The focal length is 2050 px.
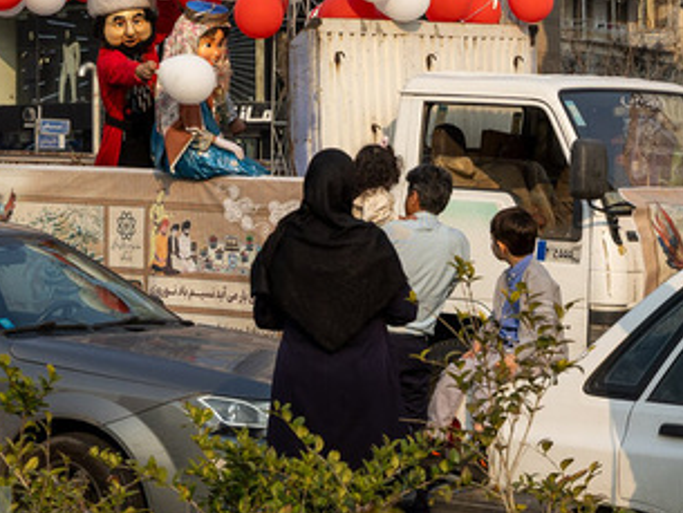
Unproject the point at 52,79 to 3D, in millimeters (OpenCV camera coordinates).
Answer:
(-6162, -3775, 43543)

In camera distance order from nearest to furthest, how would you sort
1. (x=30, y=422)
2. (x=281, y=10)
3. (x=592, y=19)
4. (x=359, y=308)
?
(x=30, y=422) < (x=359, y=308) < (x=281, y=10) < (x=592, y=19)

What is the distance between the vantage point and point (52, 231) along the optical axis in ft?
43.4

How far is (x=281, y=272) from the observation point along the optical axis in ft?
23.4

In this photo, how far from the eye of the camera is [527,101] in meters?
12.4

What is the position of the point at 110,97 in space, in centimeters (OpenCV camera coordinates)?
(-176, -121, 1557)

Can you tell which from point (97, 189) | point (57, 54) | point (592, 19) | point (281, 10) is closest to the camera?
point (97, 189)

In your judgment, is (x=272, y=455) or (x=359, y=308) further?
(x=359, y=308)

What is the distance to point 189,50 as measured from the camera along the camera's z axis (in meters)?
14.6

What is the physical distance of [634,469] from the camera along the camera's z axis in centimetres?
704

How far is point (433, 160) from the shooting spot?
41.1ft

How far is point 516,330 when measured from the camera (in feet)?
21.9

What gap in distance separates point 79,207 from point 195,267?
3.29ft

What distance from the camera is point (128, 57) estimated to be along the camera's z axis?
15921 mm

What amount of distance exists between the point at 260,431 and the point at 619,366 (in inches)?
70.5

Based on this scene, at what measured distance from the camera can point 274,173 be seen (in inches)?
583

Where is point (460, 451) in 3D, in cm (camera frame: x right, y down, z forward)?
(34, 56, 591)

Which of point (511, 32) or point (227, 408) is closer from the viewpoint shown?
point (227, 408)

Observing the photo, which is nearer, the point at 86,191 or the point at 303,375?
the point at 303,375

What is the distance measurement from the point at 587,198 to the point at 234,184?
90.0 inches

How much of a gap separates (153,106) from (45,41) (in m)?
29.0

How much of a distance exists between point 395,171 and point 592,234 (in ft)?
9.10

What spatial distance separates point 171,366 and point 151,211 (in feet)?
14.1
